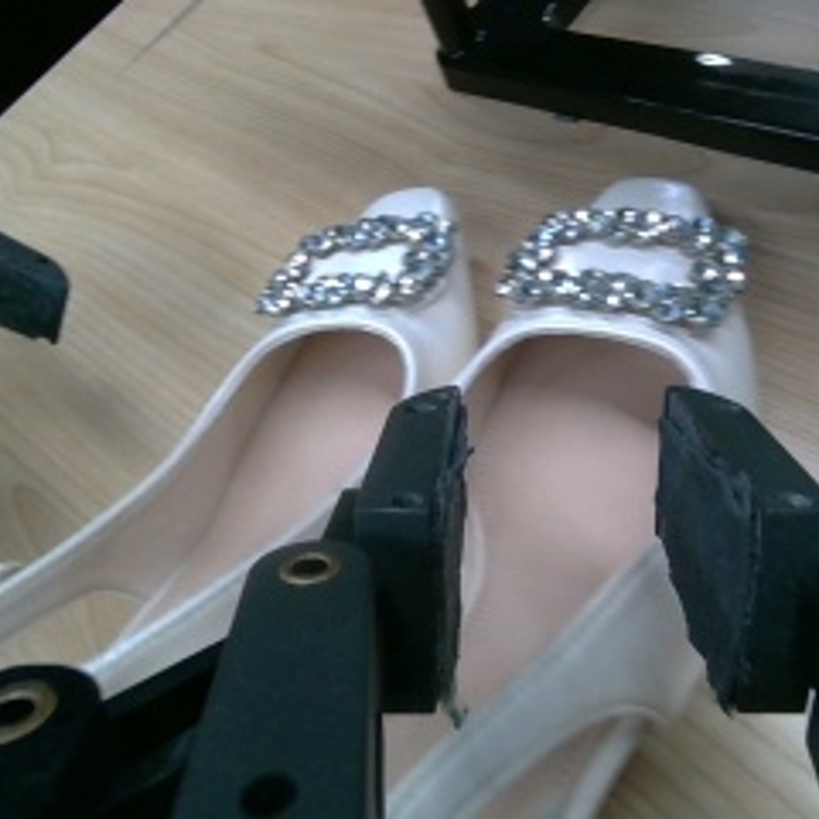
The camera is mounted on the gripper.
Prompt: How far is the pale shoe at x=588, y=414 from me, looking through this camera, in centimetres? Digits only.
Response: 20.0

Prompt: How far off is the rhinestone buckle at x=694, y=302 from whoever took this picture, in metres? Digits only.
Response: 0.172

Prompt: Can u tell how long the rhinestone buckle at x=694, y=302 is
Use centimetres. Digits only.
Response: 5.7

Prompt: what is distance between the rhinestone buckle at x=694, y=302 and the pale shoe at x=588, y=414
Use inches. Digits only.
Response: 1.7

